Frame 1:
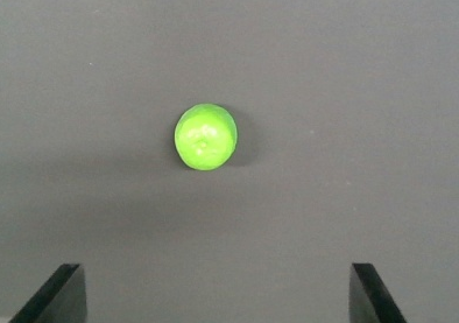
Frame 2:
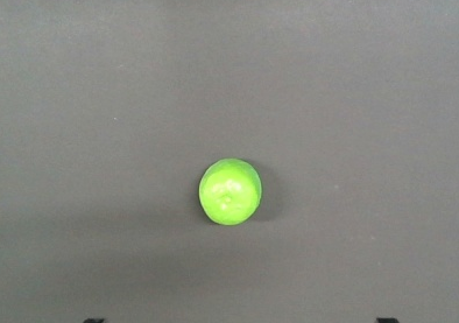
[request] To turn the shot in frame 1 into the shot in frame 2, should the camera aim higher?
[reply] yes
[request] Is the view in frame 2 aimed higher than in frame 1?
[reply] yes
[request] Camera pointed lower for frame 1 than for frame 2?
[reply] yes
